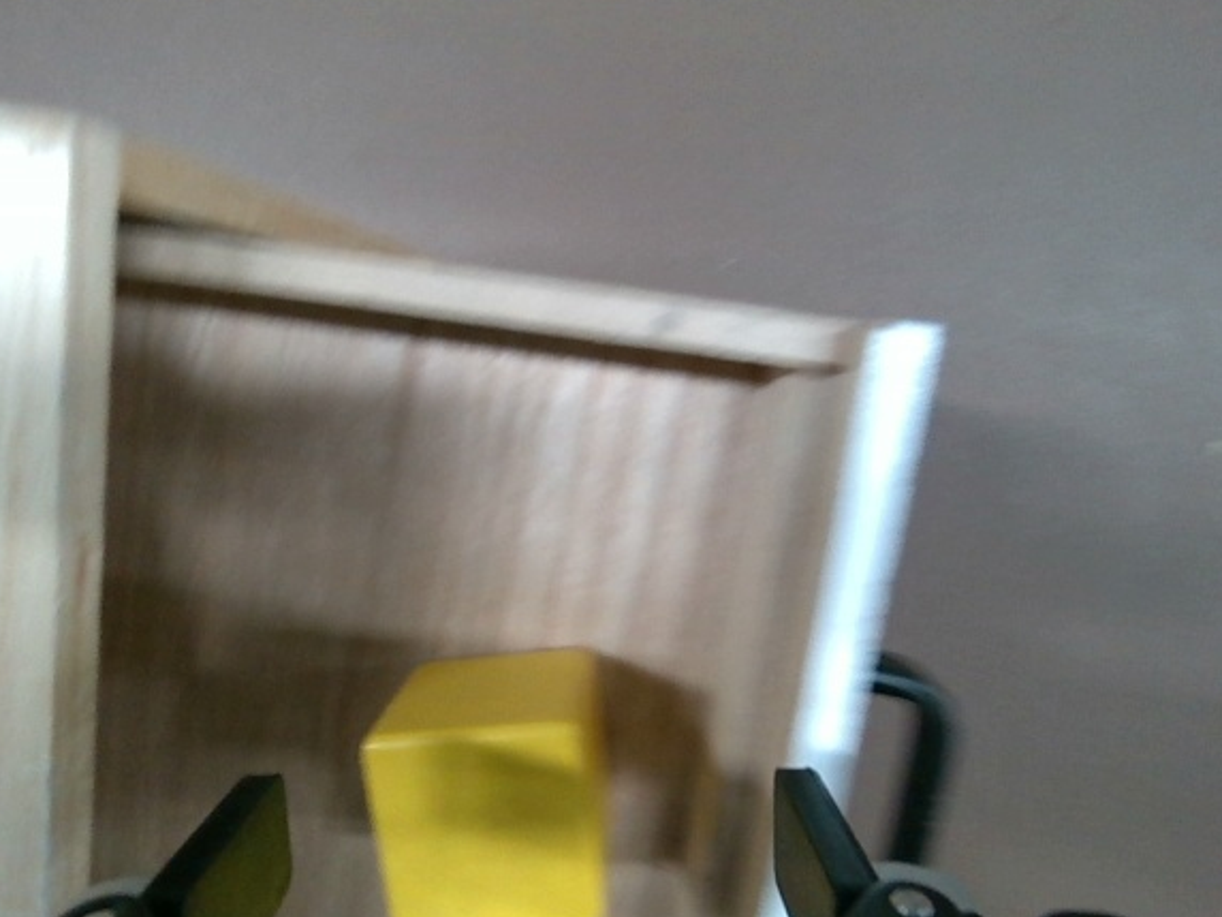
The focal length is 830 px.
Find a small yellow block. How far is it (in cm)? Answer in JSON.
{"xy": [483, 757], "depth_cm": 16.6}
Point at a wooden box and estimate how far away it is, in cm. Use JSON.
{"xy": [370, 460], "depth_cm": 20.9}
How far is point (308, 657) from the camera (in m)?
0.219
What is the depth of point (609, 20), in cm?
32.0
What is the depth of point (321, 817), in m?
0.225
